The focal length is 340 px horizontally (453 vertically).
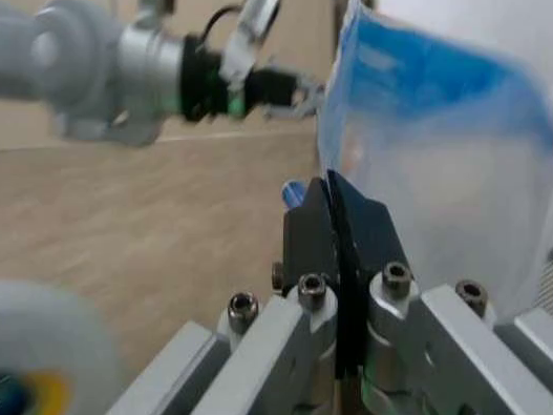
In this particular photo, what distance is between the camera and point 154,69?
1.119ft

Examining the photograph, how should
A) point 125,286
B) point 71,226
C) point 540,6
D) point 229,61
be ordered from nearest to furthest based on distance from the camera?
point 229,61
point 540,6
point 125,286
point 71,226

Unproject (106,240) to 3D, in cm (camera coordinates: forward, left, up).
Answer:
(113.1, 55.0, -7.8)

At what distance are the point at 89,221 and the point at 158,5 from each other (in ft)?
3.64

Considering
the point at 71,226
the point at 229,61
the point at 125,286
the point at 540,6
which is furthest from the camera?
the point at 71,226

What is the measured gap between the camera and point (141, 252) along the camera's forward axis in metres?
1.04

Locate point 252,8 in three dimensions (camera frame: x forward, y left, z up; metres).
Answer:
(0.327, 0.023, 0.145)

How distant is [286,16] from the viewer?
2064mm

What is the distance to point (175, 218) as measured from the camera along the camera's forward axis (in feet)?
4.05

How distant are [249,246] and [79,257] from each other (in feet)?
1.69

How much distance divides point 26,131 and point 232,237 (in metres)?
1.68

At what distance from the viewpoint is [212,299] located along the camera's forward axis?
0.81 metres

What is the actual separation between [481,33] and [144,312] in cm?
82.9

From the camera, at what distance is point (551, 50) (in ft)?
1.59

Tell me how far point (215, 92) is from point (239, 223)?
0.82m

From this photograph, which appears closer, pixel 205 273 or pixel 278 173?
pixel 205 273

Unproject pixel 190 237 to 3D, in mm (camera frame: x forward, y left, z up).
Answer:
(1096, 271, -71)

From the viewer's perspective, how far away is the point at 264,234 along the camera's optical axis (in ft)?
3.48

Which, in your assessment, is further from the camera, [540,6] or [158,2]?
[540,6]

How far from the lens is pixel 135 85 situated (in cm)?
35.1

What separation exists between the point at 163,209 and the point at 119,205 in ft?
0.67

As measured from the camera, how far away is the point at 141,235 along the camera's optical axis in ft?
3.74

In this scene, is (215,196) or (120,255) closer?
(120,255)
